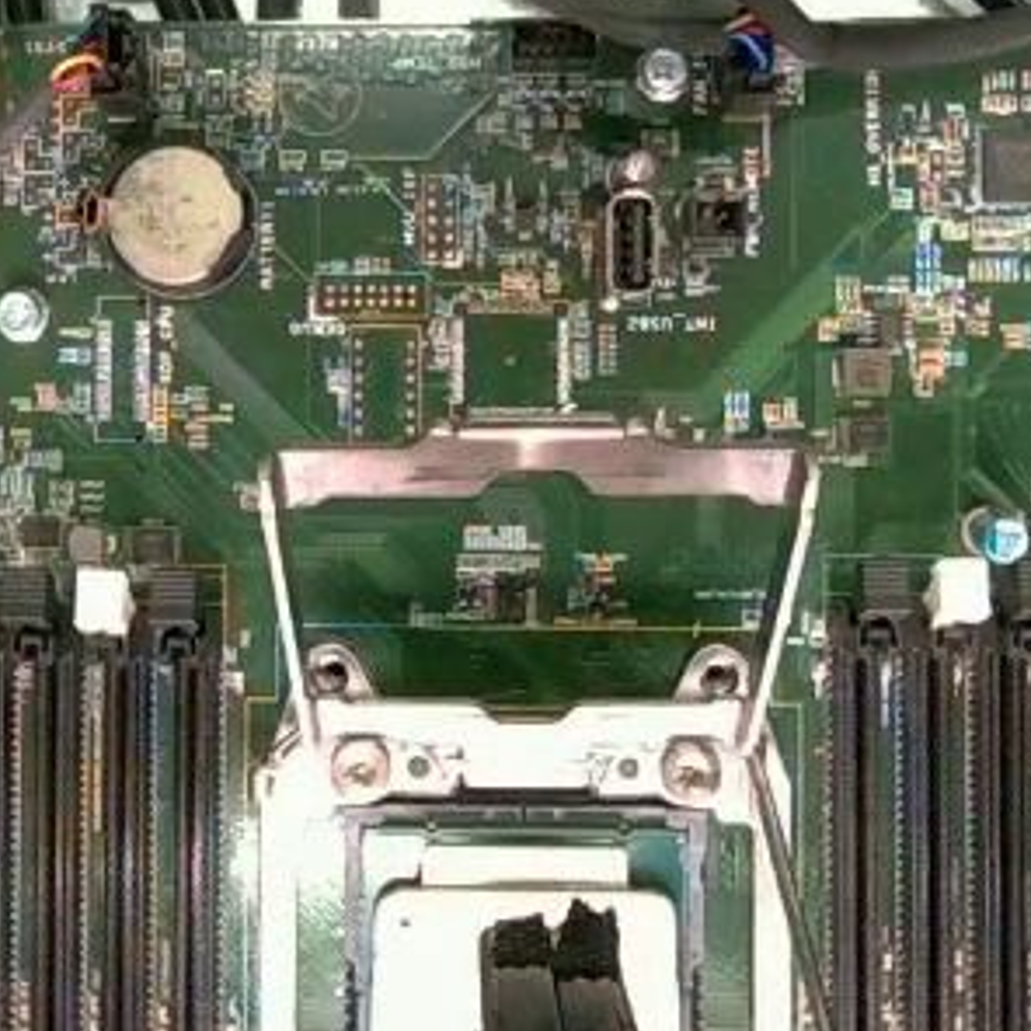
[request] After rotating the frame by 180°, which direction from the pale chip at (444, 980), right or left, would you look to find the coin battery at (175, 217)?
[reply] Right
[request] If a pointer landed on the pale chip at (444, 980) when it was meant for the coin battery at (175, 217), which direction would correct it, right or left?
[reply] Left
